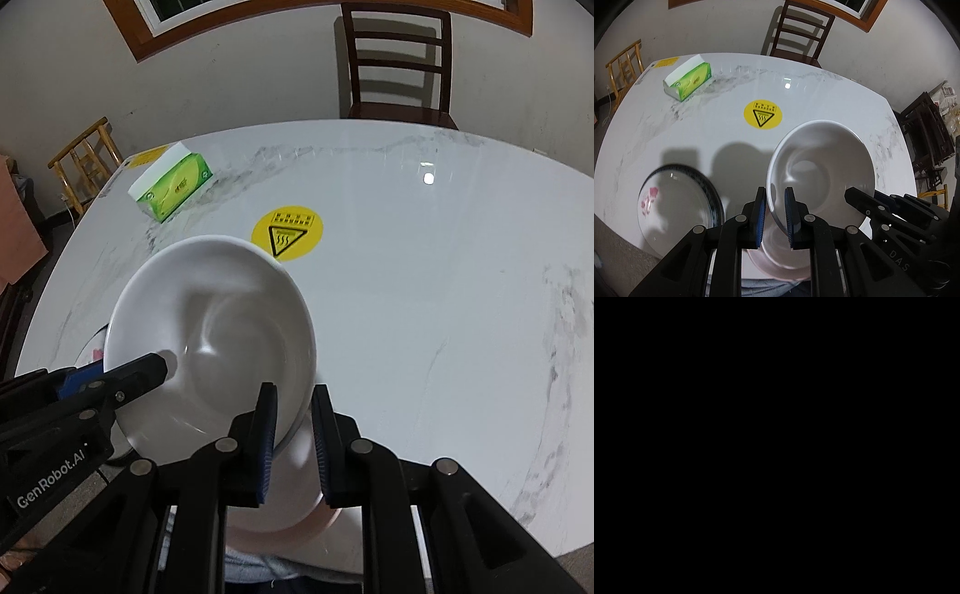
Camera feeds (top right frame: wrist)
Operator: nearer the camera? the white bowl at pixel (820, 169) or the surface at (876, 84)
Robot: the white bowl at pixel (820, 169)
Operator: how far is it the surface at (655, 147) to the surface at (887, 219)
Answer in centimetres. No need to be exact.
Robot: approx. 43 centimetres
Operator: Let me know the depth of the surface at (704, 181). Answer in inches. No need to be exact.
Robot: approx. 9 inches
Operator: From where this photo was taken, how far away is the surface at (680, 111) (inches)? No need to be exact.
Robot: approx. 12 inches
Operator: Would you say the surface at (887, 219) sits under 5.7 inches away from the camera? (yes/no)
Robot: yes
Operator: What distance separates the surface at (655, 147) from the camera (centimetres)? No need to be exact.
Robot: approx. 25 centimetres
